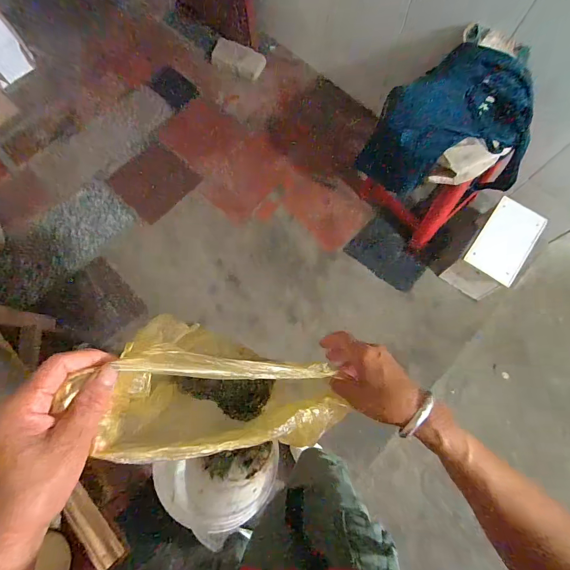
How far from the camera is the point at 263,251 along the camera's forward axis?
1.40 m

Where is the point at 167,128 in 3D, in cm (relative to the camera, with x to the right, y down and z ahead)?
(-55.7, -74.4, 160.4)

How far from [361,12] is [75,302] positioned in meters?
1.66

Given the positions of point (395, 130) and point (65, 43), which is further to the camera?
point (65, 43)

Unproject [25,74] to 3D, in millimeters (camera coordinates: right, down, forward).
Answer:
(-1183, -958, 1541)

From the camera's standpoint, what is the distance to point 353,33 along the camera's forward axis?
1479 millimetres

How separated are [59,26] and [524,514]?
2.17 metres

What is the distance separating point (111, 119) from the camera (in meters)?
1.59

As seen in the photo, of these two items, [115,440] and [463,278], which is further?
[463,278]

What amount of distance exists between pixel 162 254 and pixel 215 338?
1078 millimetres

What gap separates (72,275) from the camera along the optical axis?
136.0 cm

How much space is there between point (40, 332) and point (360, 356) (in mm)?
1095

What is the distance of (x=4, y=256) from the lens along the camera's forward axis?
1.31m

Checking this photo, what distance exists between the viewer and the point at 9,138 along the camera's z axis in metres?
1.52

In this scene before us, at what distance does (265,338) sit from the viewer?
1331mm

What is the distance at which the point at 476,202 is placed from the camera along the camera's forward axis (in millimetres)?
1411

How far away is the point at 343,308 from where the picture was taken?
136.4 cm

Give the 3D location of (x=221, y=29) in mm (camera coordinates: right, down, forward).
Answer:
(-294, -1193, 1578)

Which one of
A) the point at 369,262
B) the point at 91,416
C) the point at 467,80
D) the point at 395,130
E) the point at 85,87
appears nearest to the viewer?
the point at 91,416

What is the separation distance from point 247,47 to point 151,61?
0.46m

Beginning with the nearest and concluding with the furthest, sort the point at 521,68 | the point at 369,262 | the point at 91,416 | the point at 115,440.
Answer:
1. the point at 91,416
2. the point at 115,440
3. the point at 521,68
4. the point at 369,262

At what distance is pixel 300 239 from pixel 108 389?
3.967 feet

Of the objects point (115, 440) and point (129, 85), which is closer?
point (115, 440)
